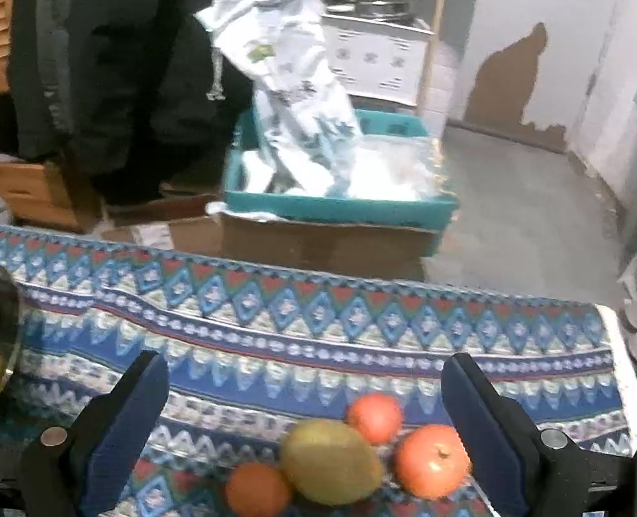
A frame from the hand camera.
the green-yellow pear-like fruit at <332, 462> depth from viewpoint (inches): 9.4
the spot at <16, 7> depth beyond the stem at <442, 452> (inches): 6.8
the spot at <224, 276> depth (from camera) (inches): 15.4
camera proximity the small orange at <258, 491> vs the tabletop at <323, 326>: small orange
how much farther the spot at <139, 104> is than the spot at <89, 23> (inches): 6.8
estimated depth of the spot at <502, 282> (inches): 38.3
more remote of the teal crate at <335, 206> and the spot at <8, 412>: teal crate at <335, 206>
